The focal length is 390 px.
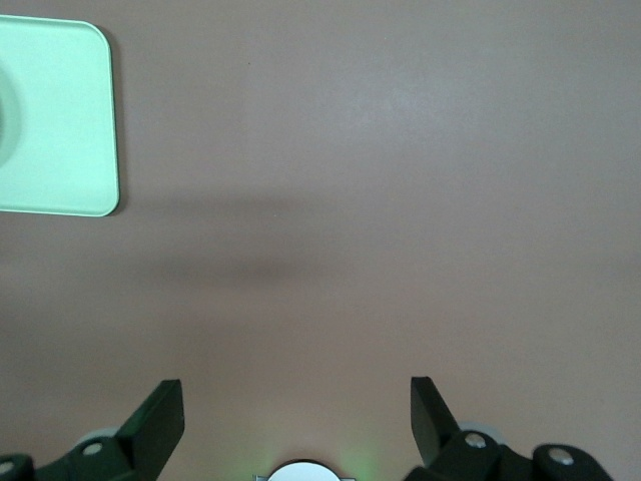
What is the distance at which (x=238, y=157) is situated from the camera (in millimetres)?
565

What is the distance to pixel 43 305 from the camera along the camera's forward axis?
620 millimetres

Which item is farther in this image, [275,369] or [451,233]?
[275,369]

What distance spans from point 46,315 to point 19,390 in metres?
0.15

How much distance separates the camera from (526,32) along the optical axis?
1.716 ft

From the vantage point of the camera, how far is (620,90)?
1.772 ft

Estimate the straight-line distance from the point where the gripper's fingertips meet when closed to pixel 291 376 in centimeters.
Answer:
51.5

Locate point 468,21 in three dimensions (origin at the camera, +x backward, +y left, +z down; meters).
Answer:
(-0.520, -0.197, -0.299)

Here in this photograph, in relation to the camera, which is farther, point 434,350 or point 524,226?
point 434,350

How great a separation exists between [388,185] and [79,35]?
474 millimetres

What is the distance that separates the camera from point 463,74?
0.54 m

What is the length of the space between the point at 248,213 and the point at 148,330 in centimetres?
25.8

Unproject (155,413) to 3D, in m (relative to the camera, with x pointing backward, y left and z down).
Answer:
(-0.125, 0.055, 0.056)

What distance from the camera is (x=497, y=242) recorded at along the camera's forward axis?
0.59 meters

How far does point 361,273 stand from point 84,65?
1.619ft

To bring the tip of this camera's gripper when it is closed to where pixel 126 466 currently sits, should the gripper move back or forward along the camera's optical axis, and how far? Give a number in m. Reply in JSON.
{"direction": "back", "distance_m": 0.067}

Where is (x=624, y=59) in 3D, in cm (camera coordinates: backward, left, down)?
(-53.0, -41.6, -25.2)

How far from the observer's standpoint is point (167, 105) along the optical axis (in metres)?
0.55

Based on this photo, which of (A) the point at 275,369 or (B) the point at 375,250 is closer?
(B) the point at 375,250

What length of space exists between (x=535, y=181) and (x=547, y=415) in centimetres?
40.9

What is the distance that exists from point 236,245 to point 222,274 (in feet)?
0.17

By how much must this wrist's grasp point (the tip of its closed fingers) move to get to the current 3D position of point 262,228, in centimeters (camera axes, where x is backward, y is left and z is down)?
(-42.6, 8.0, -8.0)

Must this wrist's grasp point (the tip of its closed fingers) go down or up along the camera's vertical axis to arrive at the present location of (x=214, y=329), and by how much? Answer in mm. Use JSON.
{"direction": "down", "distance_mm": 82}

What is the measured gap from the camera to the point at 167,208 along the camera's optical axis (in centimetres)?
58.3

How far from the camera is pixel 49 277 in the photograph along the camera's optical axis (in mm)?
609
